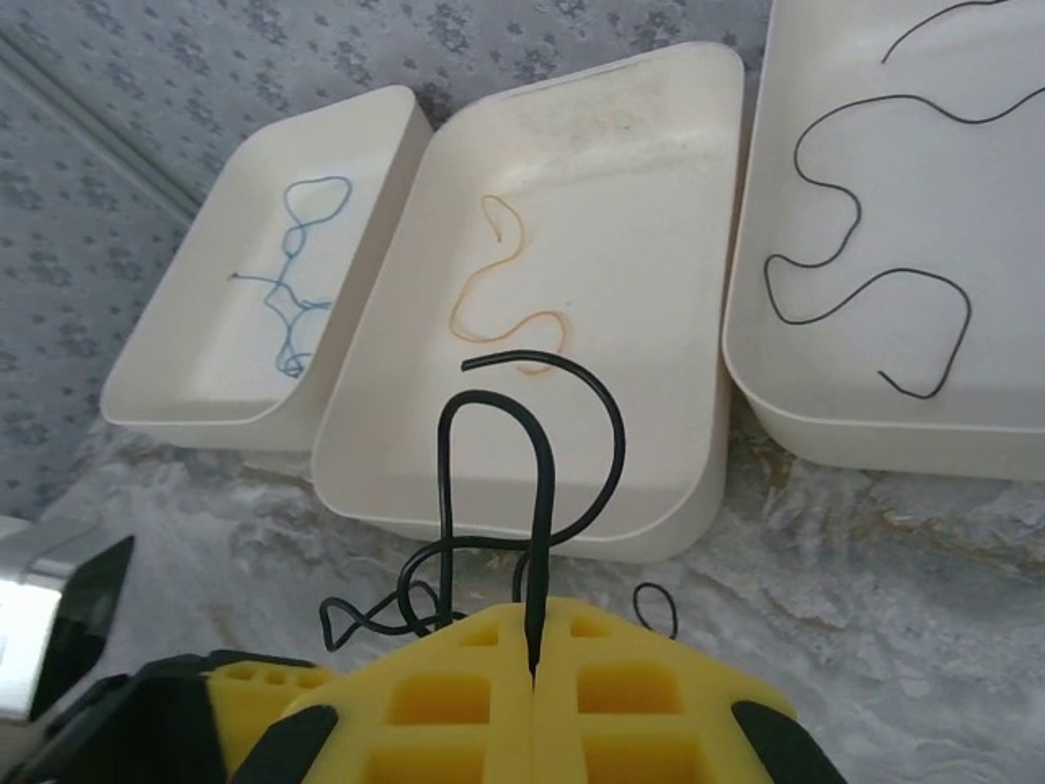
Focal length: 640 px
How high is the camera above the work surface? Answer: 0.358 m
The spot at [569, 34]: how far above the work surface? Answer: 0.051 m
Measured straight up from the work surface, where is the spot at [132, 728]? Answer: 0.206 m
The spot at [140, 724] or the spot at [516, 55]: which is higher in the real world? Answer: the spot at [140, 724]
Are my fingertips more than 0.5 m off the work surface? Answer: no
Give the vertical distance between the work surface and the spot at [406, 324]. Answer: 0.039 m
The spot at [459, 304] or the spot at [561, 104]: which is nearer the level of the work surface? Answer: the spot at [459, 304]
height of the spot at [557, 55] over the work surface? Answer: 0.037 m
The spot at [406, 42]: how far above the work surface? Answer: 0.091 m
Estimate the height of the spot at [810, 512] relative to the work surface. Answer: 0.000 m
